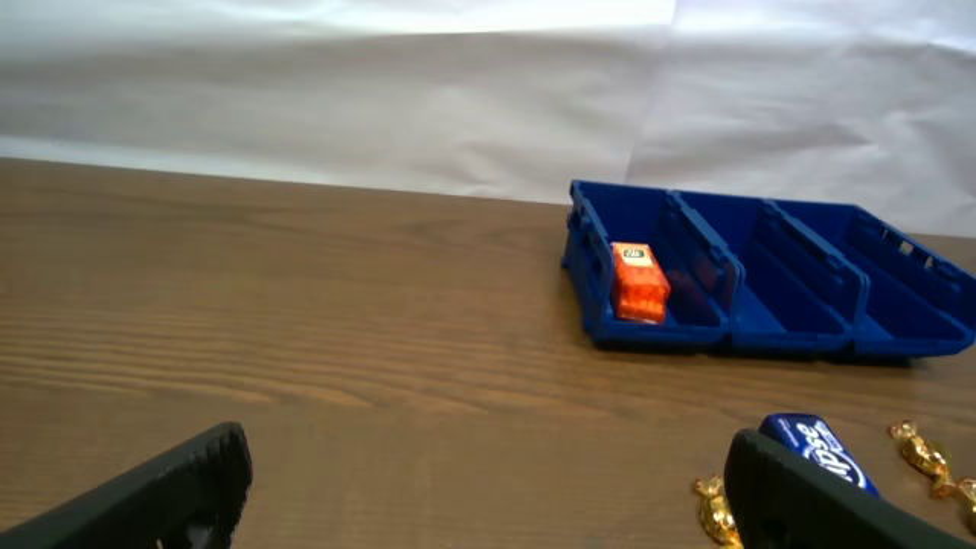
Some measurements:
**Question:** Is the separation between the blue three-bin tray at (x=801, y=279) and the tool tip below 20 in? Answer yes or no.
**Answer:** yes

**Question:** how far forward must the claw go to be level with the orange candy
Use inches.
**Answer:** 11.5

**Question:** Do we move right or left to line up with the orange candy?
**Answer:** right

